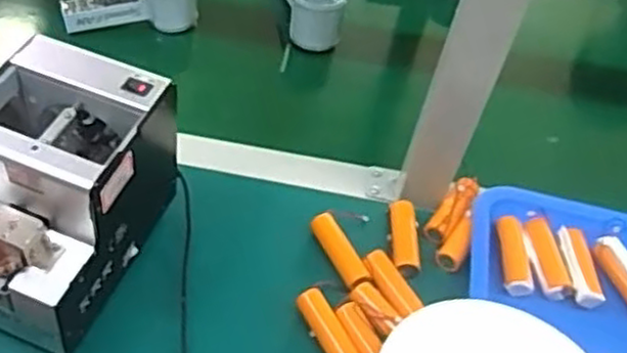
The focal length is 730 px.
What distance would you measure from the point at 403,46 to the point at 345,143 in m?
0.187

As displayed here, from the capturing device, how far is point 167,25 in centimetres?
82.3

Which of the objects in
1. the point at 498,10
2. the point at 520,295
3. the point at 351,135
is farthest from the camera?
the point at 351,135

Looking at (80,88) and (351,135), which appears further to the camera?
(351,135)

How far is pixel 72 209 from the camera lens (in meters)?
0.513

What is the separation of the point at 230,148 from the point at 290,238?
12.3 centimetres

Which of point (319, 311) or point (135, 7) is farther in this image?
point (135, 7)

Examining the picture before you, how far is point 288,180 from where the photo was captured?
0.706m

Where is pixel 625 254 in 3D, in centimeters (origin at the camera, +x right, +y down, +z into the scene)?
(26.5, 6.6, 65.9)

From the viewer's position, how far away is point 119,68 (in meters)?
0.548

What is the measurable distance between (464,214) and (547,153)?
0.191 metres

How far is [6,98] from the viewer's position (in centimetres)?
55.2

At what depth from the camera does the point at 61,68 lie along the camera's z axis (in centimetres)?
55.0

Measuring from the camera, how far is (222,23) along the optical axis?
2.882ft

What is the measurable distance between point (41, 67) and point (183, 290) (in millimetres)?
212

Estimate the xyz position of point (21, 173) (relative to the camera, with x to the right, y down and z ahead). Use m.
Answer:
(-0.202, -0.002, 0.487)

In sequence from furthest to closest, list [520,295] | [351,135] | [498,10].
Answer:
[351,135] > [520,295] > [498,10]

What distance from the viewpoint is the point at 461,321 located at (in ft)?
1.835

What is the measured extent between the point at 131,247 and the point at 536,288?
0.342 meters

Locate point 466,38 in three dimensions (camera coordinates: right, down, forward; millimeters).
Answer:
(113, -104, 560)

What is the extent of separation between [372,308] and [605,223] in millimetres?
235

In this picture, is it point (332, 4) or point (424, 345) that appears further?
point (332, 4)

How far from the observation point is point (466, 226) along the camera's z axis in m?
0.660
